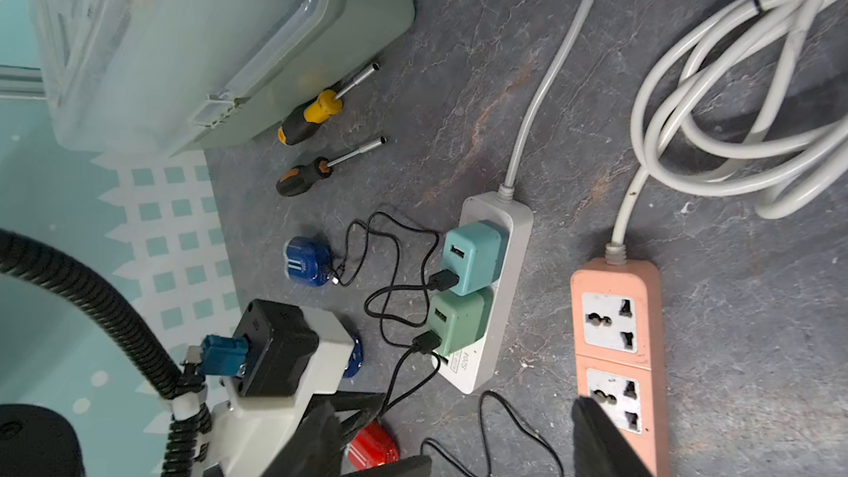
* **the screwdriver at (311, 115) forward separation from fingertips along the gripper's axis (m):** 0.400
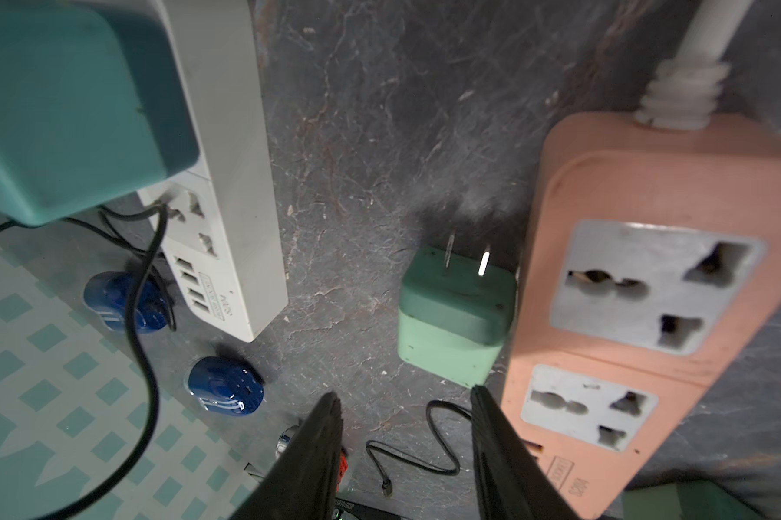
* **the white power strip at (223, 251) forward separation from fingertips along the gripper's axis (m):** 0.053
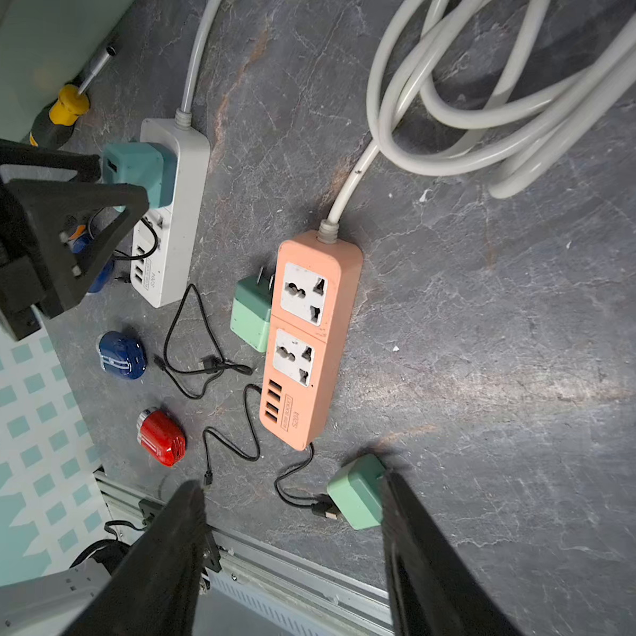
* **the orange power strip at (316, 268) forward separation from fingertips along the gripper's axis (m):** 0.151
